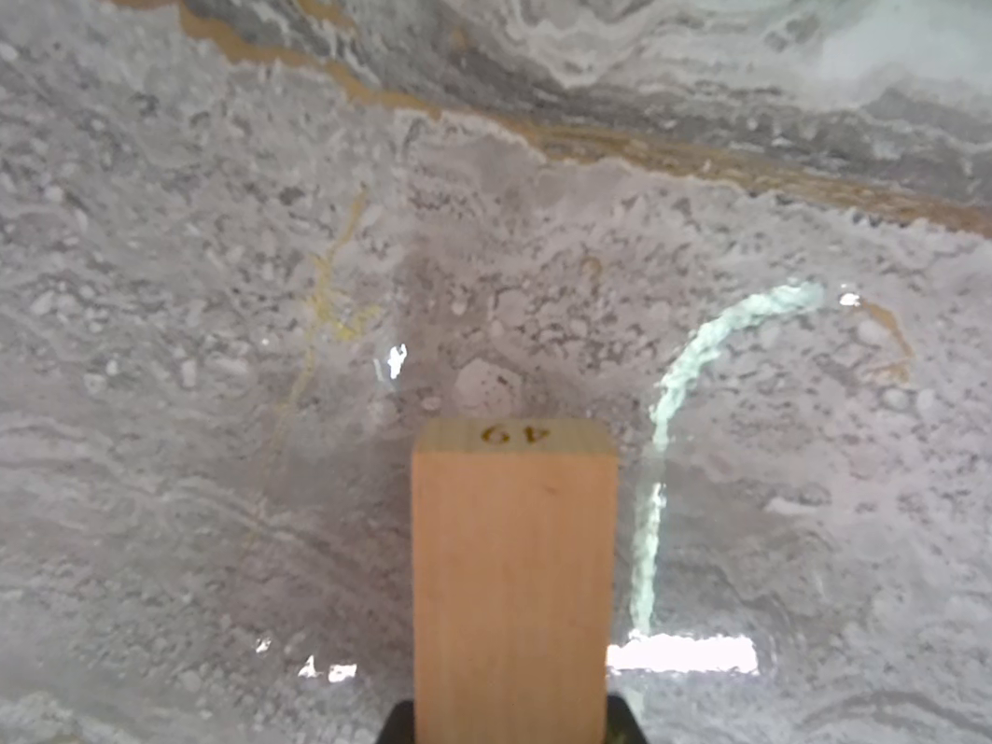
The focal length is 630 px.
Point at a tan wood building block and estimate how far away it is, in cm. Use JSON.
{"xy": [513, 484], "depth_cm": 7.3}
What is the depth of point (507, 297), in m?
0.095
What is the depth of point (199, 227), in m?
0.090
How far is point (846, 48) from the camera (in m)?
0.091
